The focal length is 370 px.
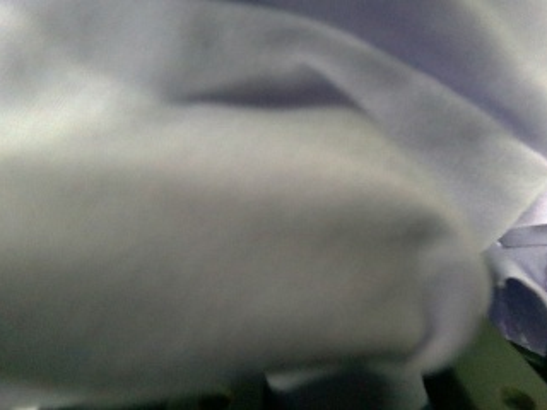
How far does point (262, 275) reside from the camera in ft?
0.221

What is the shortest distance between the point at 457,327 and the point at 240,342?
1.55 inches

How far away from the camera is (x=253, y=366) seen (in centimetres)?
6.5

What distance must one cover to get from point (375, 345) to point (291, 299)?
0.056ft

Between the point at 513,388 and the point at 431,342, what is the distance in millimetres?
15

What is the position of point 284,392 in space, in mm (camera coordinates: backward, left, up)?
(-61, -2, -31)

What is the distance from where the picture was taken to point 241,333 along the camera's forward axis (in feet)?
0.214

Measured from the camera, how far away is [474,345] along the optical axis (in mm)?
63

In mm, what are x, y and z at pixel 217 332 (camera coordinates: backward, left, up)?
(-66, 10, -23)

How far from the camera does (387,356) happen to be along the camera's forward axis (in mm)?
66

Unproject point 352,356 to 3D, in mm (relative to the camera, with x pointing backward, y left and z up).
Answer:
(-66, -14, -27)

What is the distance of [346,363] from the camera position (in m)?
0.066

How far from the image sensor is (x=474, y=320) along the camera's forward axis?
0.067 metres

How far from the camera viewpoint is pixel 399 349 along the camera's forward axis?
66mm

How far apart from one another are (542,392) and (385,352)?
23 mm

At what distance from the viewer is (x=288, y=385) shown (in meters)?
0.062
